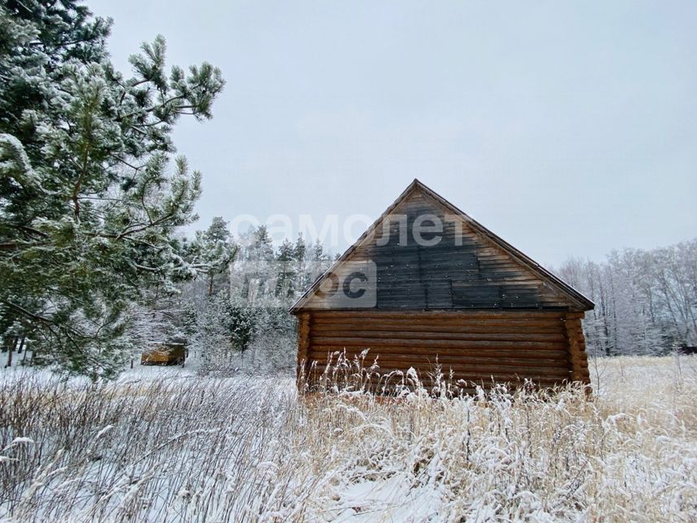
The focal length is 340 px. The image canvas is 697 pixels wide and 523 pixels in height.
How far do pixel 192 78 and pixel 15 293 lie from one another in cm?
350

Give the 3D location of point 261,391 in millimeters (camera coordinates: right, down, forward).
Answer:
(-1684, 2524, 6551)

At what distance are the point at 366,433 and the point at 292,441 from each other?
3.20ft

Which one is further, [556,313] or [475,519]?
[556,313]

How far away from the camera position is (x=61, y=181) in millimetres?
2944

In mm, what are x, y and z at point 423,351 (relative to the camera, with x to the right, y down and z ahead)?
(1915, 2303, 8613)

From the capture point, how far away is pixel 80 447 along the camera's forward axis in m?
3.33

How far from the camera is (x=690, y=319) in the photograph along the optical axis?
31.7 metres

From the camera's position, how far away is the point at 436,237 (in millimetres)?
9167

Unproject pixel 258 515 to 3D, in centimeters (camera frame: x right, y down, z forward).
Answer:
(-62, 175, 232)

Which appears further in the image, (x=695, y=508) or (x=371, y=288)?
(x=371, y=288)

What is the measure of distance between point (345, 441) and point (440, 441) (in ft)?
3.33

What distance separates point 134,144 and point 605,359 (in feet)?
93.6

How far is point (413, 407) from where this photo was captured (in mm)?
4364

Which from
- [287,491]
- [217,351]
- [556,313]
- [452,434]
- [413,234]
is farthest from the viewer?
[217,351]

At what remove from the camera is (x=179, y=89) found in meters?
4.32

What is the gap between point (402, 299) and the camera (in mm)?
8867

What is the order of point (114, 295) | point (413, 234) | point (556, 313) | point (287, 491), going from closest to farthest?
point (287, 491) → point (114, 295) → point (556, 313) → point (413, 234)

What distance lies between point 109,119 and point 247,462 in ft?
12.4

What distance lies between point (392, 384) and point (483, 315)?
2825 mm

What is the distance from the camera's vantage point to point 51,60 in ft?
15.6

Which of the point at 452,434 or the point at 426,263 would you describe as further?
the point at 426,263

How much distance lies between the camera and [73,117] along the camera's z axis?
2.77 meters
